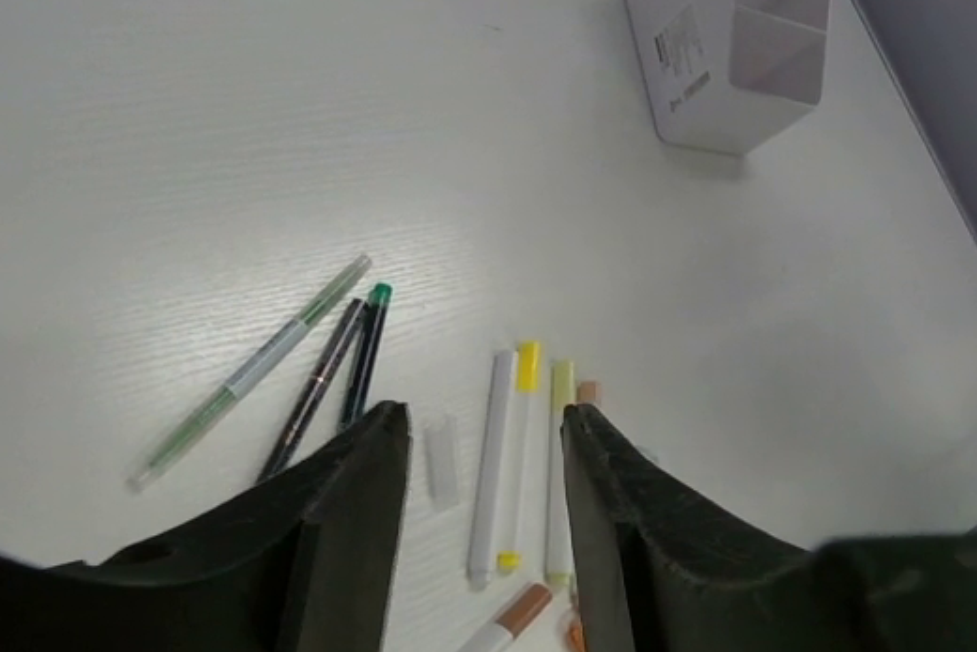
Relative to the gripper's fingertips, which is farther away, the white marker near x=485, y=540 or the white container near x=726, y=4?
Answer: The white container.
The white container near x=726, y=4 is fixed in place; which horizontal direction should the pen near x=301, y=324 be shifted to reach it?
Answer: Right.
